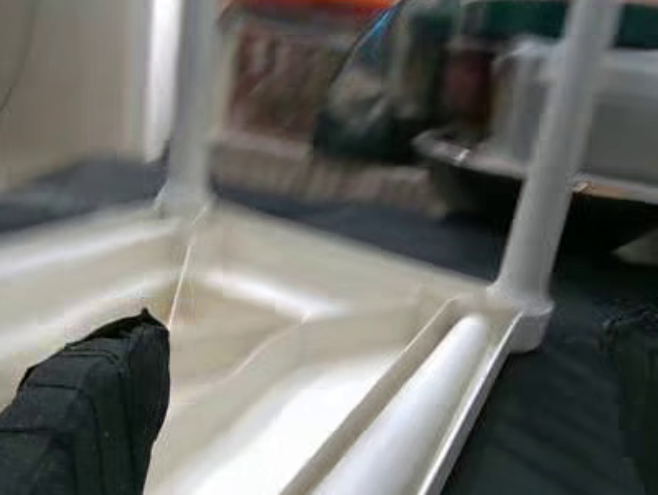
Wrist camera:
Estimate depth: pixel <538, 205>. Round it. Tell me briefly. Depth: 0.42 m.
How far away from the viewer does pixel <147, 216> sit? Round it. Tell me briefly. Around 0.54 m.
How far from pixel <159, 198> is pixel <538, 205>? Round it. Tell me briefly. About 0.31 m, straight-line.
